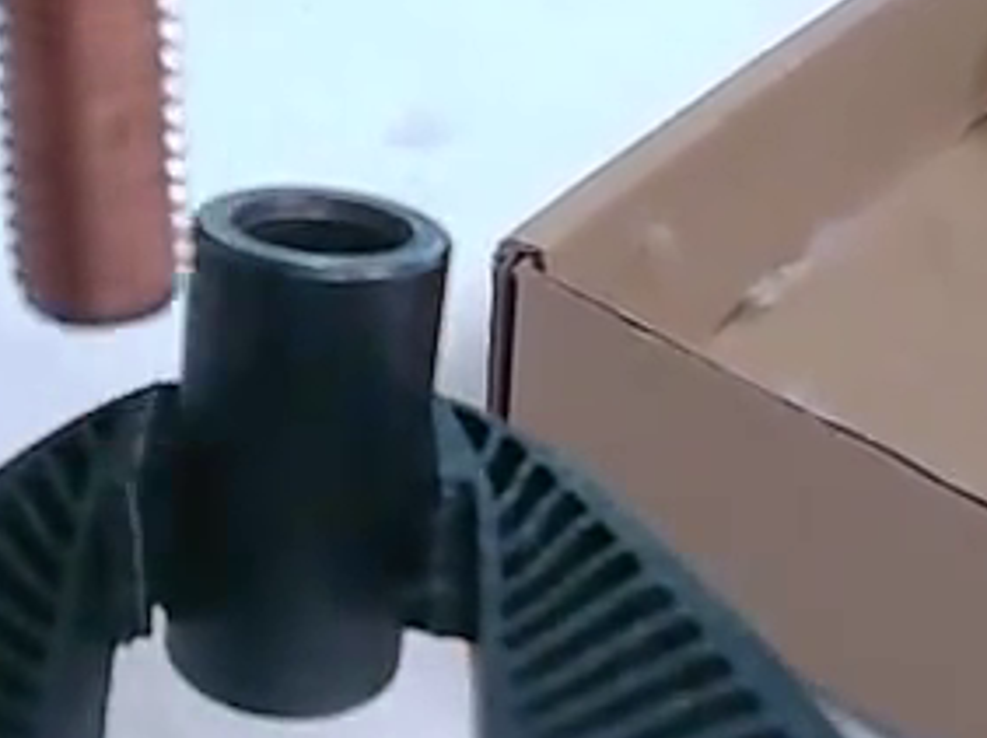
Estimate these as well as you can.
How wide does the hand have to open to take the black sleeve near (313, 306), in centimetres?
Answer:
Approximately 2.0 cm.
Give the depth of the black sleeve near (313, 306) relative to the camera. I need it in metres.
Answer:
Approximately 0.113 m.
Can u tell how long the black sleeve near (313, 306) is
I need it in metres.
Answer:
Approximately 0.042 m.
